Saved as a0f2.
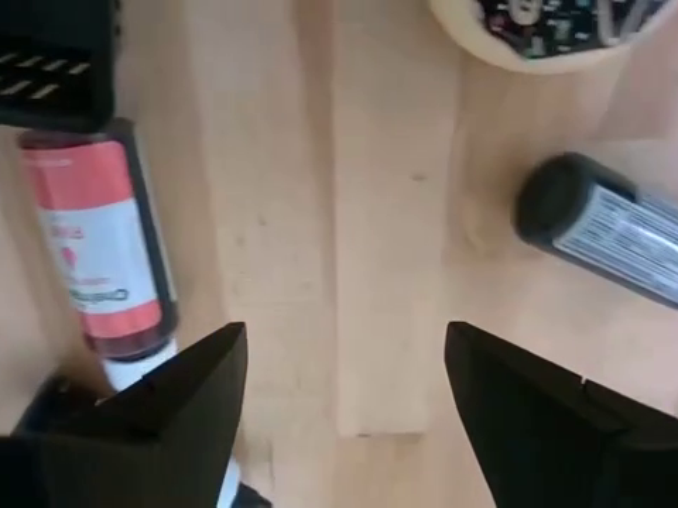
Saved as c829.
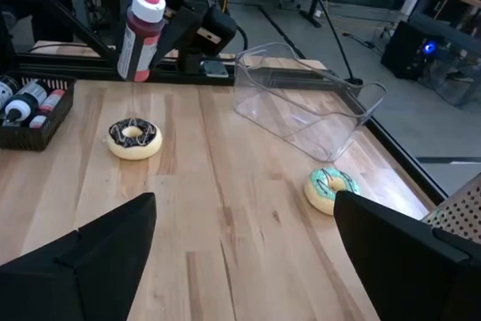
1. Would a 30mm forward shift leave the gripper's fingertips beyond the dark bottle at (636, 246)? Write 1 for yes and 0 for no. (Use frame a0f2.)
0
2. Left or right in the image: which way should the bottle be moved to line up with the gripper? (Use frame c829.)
Right.
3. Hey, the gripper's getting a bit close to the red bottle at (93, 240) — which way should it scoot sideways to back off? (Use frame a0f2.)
Right.
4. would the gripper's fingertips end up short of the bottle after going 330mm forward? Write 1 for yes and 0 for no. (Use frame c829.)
0
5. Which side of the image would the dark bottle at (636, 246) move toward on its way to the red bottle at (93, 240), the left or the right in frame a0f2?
Left.
